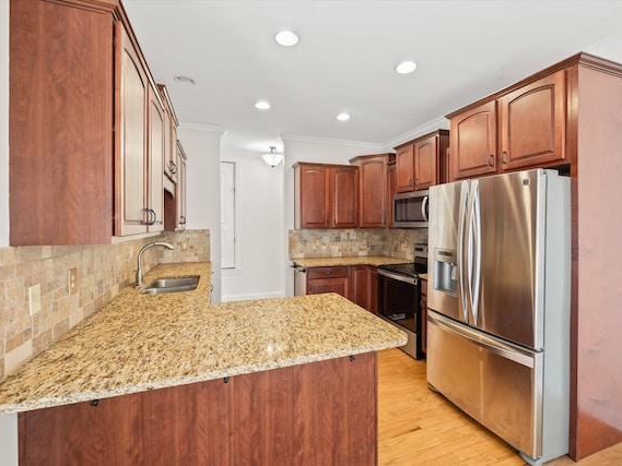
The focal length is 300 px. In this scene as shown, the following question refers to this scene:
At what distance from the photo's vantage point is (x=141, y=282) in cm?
248

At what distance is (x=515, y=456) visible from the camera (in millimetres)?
1768

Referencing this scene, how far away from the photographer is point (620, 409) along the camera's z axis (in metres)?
1.80

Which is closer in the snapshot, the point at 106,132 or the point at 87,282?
the point at 106,132

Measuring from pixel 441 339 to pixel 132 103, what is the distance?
2.43 meters

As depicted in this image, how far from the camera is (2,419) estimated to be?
92 centimetres

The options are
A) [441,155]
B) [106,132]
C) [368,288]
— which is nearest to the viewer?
[106,132]

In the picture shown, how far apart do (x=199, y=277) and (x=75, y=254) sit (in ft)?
5.18

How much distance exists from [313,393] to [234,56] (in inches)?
89.7

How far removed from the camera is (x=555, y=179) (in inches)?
64.8

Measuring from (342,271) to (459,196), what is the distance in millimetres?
1986

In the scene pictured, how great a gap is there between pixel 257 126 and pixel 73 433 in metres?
3.47

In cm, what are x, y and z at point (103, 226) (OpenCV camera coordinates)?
(-71, -2, 106)

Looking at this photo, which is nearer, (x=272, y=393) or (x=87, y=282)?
(x=272, y=393)

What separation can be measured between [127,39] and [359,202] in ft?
10.8

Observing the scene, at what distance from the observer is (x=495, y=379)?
1859 mm

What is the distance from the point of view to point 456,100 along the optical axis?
2957 mm

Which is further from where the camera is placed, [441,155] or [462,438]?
[441,155]

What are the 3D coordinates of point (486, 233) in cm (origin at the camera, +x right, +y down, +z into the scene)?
(112, 0, 189)

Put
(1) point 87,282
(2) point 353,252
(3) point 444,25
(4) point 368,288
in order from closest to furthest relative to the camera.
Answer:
(1) point 87,282 < (3) point 444,25 < (4) point 368,288 < (2) point 353,252

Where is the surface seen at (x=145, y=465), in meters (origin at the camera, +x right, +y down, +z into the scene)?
(-0.56, 0.79, 1.05)

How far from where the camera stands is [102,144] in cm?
105

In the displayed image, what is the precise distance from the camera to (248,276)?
5.41m
